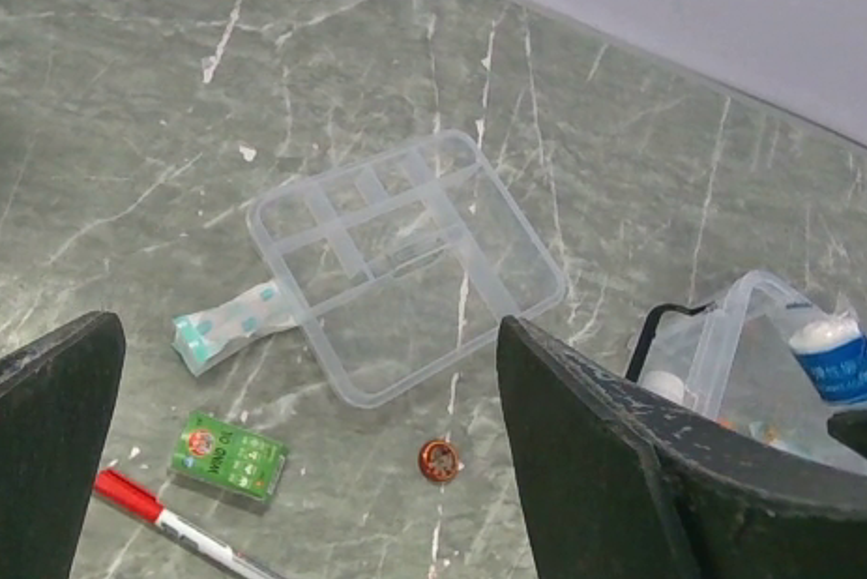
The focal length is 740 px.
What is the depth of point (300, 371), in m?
0.47
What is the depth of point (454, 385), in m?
0.50
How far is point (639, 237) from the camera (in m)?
0.62
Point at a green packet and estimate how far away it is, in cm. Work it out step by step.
Pixel: (223, 456)
Opposite edges: (179, 438), (280, 476)
Size in pixels = sqrt((280 - 179)^2 + (476 - 438)^2) = 108 px
Actual size ≈ 6.2 cm
Depth = focal length * actual size / size in pixels = 740 * 6.2 / 108 = 42.5 cm
